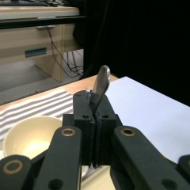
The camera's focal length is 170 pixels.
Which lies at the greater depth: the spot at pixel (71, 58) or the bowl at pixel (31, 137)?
The spot at pixel (71, 58)

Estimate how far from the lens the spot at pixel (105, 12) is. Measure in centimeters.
133.1 cm

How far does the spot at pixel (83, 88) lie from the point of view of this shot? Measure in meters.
0.587 m

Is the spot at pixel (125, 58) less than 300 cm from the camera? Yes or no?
Yes

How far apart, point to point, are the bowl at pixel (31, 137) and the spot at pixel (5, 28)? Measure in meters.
1.069 m

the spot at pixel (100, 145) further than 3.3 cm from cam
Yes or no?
Yes

